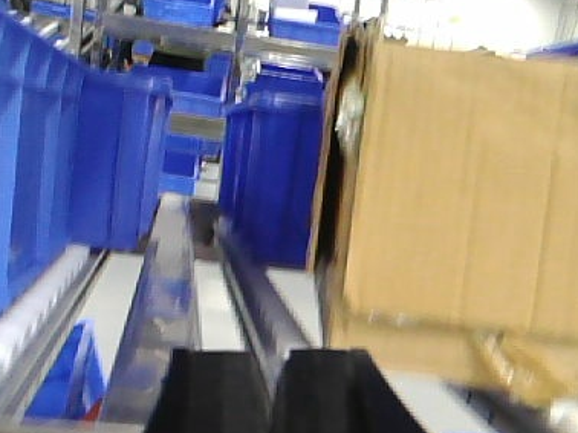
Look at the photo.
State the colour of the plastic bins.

The plastic bins are blue.

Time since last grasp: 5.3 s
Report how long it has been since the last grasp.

5.3 s

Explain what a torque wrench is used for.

A torque wrench tightens a nut or bolt to a set amount of torque.

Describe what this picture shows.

A gripper's dark fingertips point along metal shelf rails towards blue plastic bins and a large piece of brown cardboard, with more bins stacked on shelves behind.

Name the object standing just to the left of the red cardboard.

The cardboard is brown; a blue bin.

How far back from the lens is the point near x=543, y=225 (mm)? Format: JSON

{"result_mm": 418}

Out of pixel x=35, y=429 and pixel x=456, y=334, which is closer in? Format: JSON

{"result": "pixel x=35, y=429"}

